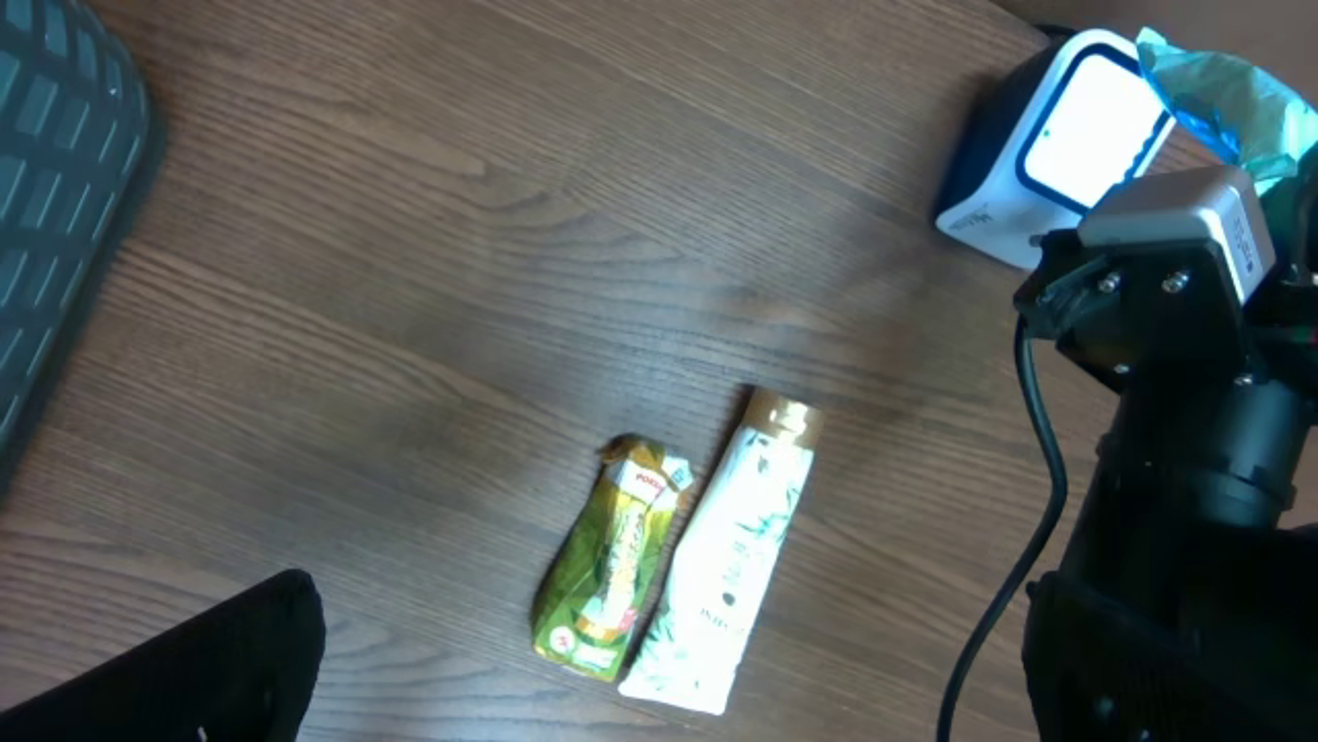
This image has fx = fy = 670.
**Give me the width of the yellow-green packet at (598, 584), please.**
5.4cm

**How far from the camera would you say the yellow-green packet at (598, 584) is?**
37.8cm

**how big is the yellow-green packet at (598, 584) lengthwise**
13.6cm

